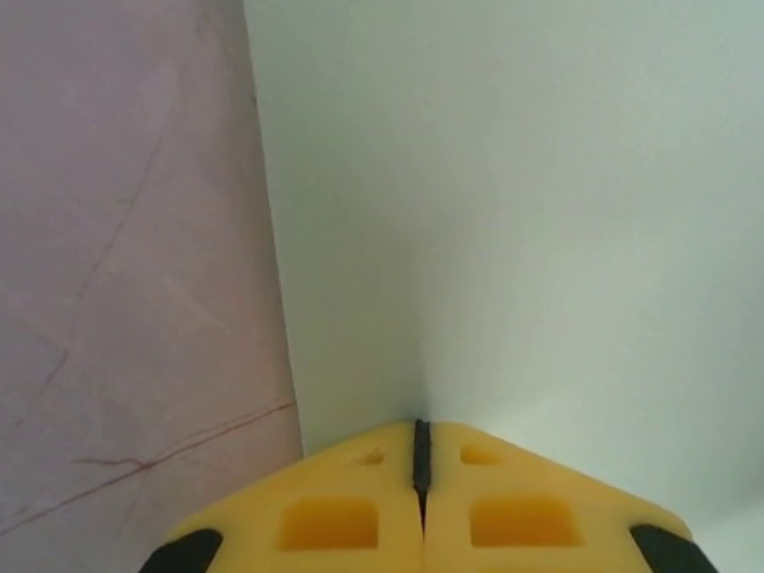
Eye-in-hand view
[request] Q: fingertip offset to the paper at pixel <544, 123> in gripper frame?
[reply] Right 1.6cm, up 4.7cm, forward 1.2cm
